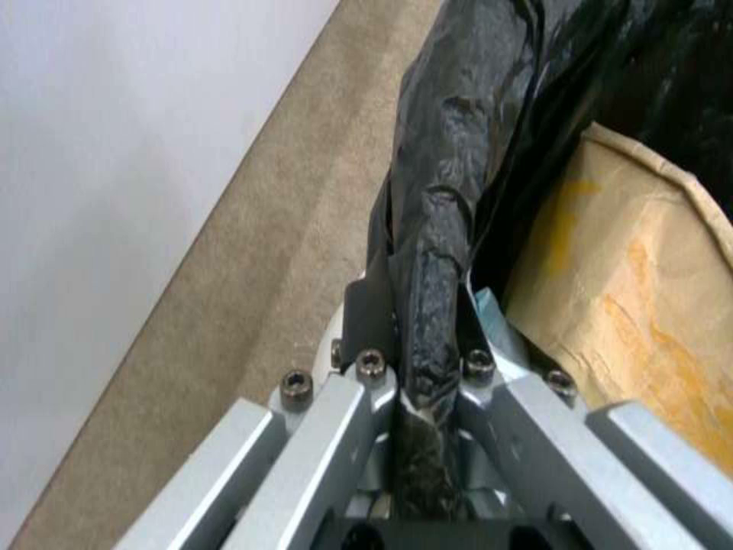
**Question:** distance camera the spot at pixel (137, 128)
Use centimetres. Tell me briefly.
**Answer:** The spot at pixel (137, 128) sits about 37.3 centimeters away.

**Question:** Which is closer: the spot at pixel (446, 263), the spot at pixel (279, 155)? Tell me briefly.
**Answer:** The nearer one is the spot at pixel (446, 263).

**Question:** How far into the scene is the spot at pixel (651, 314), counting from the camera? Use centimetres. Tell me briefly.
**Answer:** 14.7 centimeters, roughly.

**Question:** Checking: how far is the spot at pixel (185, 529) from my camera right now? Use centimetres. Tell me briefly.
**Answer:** 6.2 centimeters.

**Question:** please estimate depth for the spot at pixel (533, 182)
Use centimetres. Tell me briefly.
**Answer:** Estimated at 17.9 centimeters.

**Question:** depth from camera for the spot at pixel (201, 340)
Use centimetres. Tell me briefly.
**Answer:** Depth: 51.3 centimeters.

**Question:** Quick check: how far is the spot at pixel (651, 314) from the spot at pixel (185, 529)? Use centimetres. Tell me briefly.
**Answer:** Around 16.8 centimeters, point to point.

